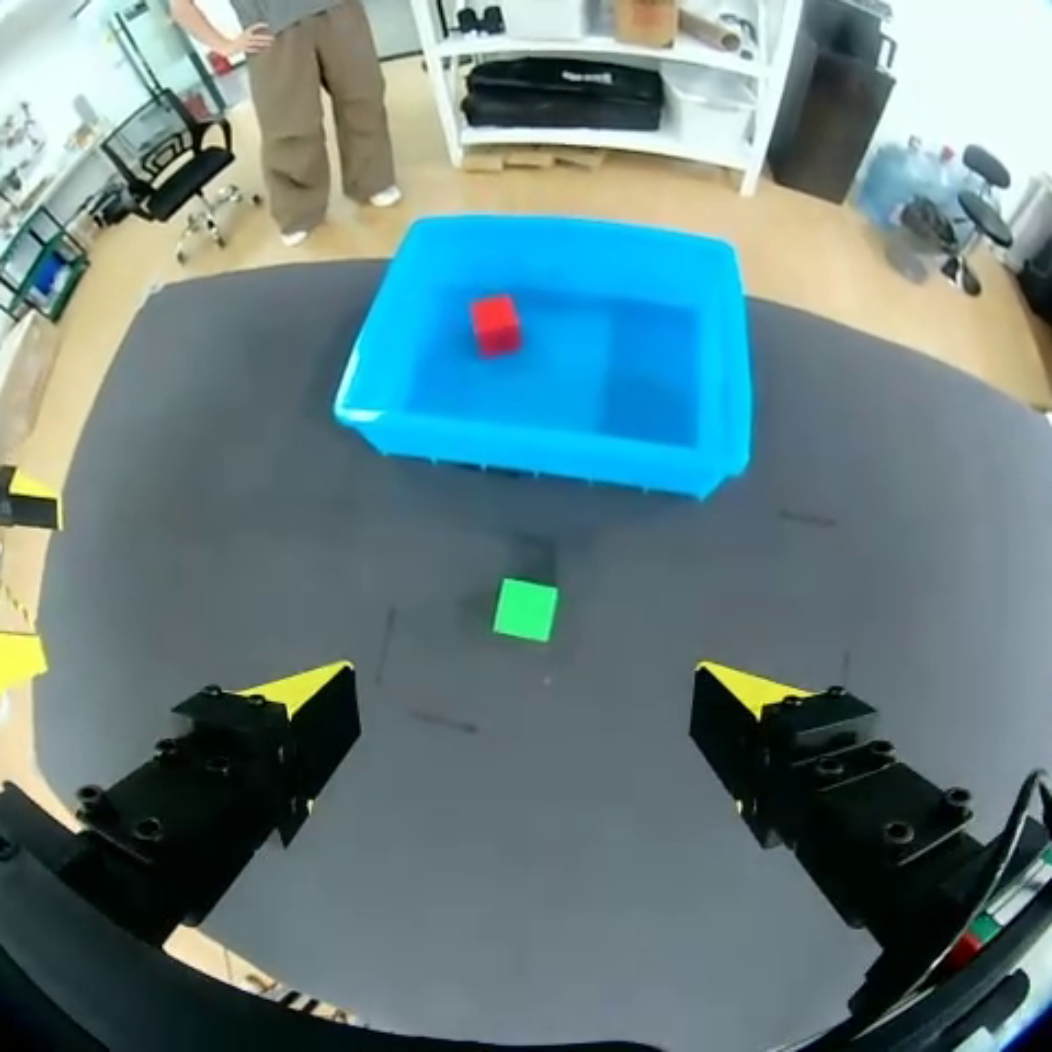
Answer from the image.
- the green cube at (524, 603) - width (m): 0.031
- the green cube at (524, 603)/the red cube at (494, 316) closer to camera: green cube
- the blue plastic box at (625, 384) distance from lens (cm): 30.7
